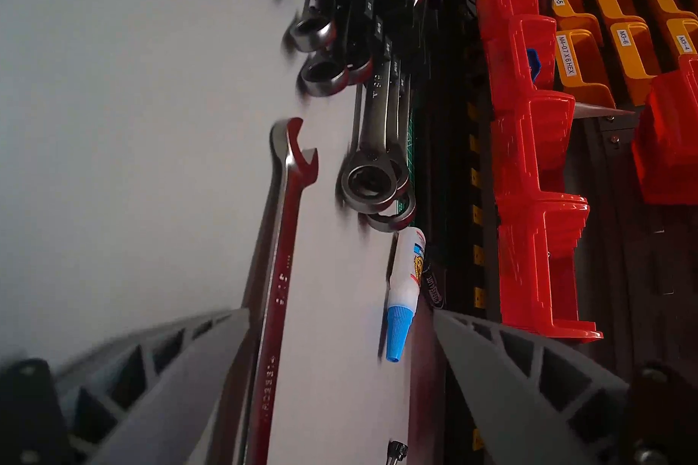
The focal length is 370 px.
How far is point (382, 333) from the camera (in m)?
0.264
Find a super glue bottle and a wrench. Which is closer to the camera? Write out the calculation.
Super glue bottle: pixel (408, 259), depth ≈ 28.2 cm
Wrench: pixel (368, 181), depth ≈ 20.8 cm
Comparison: 20.8 < 28.2
Answer: wrench
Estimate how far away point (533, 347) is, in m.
0.082
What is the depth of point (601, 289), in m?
0.399
